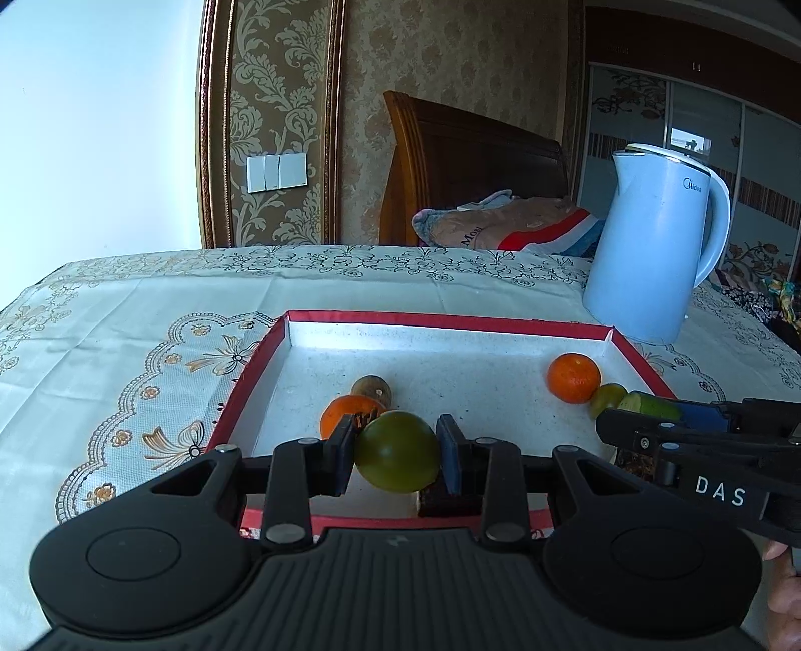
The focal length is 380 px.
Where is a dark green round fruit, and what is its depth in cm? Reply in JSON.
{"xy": [396, 453], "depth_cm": 12.9}
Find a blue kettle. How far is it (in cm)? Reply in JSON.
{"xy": [649, 263], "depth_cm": 36.3}
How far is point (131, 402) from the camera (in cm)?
24.3
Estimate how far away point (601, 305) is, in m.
0.42
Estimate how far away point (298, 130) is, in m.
0.85
